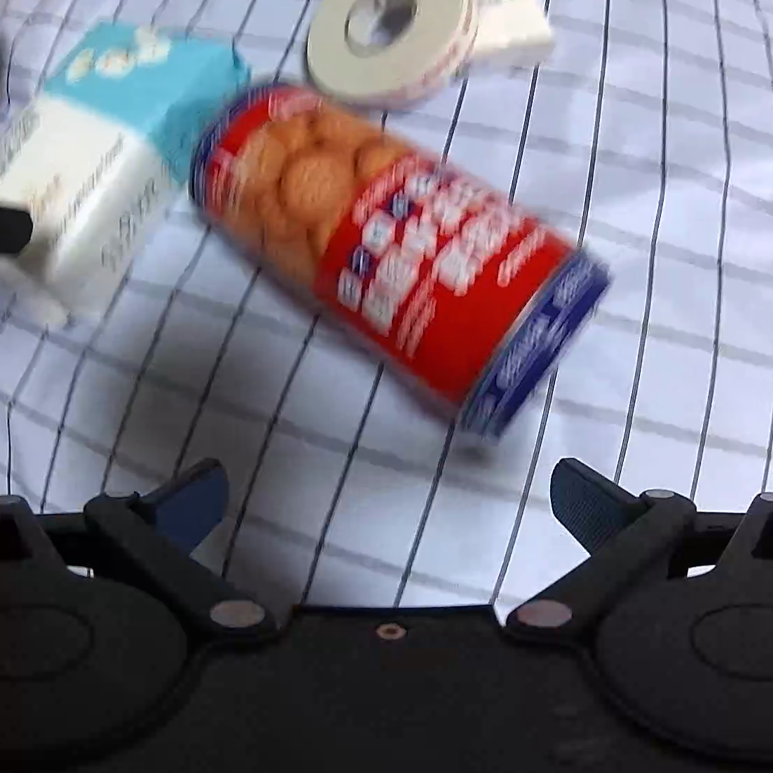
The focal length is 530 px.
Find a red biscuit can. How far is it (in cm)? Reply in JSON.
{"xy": [456, 284], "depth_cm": 16.8}
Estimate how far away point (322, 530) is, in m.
0.210
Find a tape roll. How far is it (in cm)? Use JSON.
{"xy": [394, 31], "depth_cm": 25.0}
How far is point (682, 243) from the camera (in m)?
0.226
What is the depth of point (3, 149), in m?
0.217
